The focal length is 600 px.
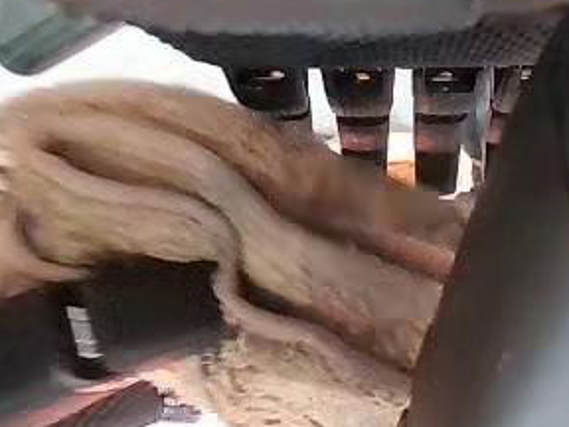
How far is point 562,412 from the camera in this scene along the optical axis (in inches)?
2.70

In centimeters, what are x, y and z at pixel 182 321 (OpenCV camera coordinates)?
(-2.1, 2.4, 13.7)

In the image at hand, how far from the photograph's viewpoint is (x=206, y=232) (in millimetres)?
133

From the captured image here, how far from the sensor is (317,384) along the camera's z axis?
132 millimetres

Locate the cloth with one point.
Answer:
[267,261]

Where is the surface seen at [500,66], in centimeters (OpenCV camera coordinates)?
(3.4, -2.3, 9.0)

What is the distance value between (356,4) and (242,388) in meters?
0.104

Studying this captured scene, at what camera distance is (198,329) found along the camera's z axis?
13.8cm

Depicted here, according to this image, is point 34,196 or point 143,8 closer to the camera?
point 143,8

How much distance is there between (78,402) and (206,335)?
30 millimetres

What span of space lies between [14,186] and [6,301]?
0.080 feet

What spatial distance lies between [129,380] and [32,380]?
0.062ft

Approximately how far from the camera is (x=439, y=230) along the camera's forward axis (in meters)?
0.134

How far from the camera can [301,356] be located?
131mm

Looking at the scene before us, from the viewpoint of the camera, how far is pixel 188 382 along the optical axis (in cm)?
15.3

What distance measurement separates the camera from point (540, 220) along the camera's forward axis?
6.2 centimetres

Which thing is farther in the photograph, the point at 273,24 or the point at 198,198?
the point at 198,198
